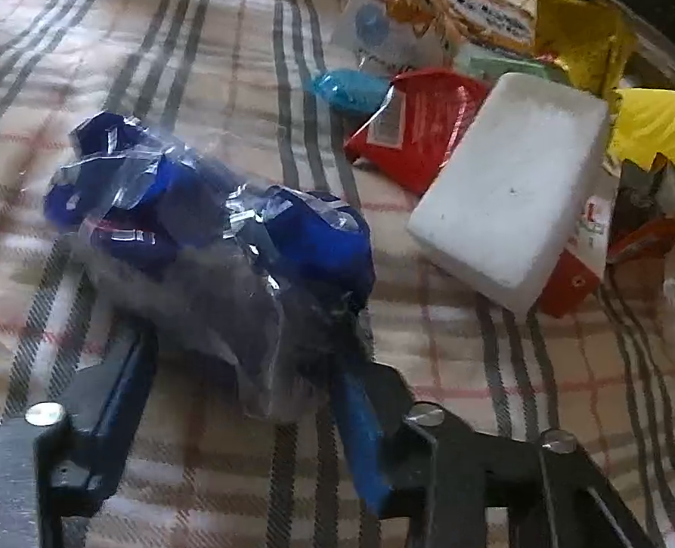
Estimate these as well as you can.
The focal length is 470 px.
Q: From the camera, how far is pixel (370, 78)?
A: 22.8 cm.
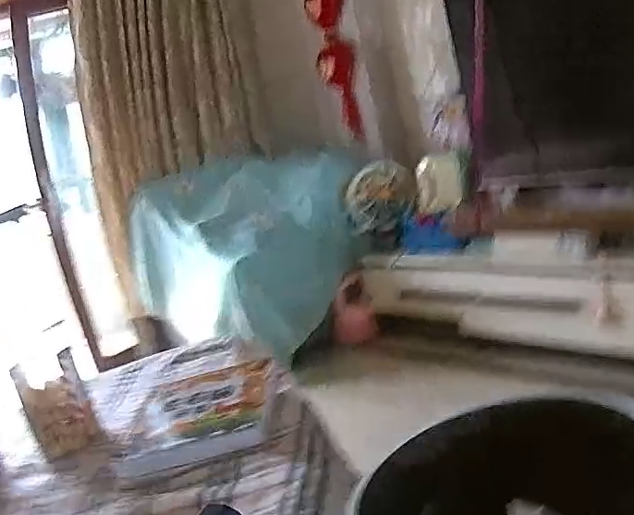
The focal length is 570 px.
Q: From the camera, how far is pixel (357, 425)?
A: 155.7 cm.
